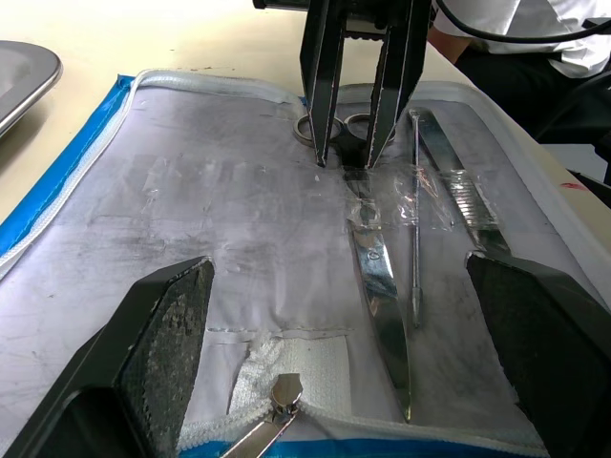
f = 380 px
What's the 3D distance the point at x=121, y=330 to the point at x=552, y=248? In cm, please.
12.4 centimetres

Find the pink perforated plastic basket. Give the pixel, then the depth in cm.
not in the image

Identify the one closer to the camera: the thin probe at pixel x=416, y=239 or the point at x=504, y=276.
the point at x=504, y=276

